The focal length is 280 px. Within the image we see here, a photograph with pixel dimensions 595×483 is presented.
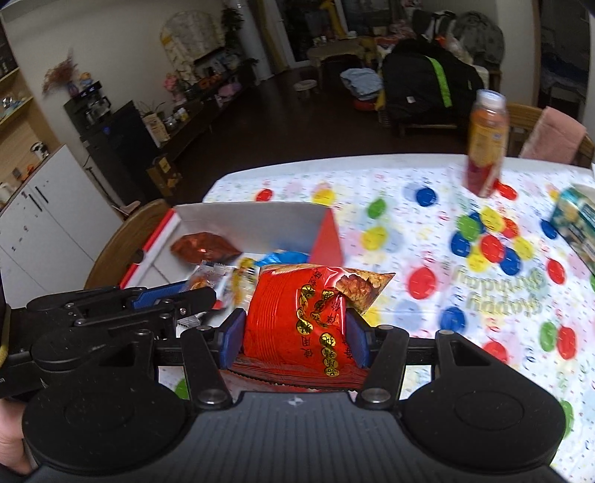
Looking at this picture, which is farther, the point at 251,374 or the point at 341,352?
the point at 251,374

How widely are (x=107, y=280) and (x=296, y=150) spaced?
5.991 ft

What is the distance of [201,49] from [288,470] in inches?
155.96

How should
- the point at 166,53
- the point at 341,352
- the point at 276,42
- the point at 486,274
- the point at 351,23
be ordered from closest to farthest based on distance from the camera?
the point at 341,352
the point at 486,274
the point at 166,53
the point at 351,23
the point at 276,42

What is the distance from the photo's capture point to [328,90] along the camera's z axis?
9.373 feet

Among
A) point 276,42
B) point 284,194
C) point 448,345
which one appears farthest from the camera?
point 276,42

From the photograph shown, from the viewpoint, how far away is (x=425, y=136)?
5.693 ft

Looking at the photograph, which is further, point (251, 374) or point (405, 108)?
point (405, 108)

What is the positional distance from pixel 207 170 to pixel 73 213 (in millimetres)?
1225

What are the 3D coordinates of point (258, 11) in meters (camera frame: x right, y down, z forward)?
(-0.565, -3.785, 3.226)

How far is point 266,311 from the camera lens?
13.2 cm

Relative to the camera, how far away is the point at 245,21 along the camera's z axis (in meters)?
3.256

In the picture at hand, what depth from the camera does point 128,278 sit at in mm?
360

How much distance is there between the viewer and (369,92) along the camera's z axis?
82.25 inches

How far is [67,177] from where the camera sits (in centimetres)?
137.1

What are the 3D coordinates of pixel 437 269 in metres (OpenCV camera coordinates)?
(0.199, 0.029, 0.351)

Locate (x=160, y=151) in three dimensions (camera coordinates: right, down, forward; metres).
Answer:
(-1.177, -0.853, 2.148)

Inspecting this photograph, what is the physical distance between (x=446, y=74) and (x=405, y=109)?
38.1cm

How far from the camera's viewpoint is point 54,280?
1305mm

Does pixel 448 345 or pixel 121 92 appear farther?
pixel 121 92

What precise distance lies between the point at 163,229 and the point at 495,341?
0.505 meters

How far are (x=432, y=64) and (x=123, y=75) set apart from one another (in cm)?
262.6

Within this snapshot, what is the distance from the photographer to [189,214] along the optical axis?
442 mm
